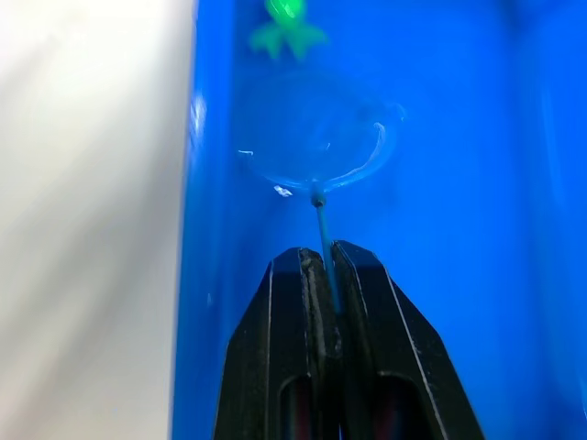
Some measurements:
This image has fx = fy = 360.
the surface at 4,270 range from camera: 14.1 centimeters.
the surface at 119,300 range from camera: 14.6 centimeters.
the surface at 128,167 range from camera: 15.5 centimeters.
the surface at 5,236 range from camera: 14.3 centimeters.
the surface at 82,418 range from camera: 13.7 centimeters.
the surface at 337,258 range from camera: 8.3 centimeters.
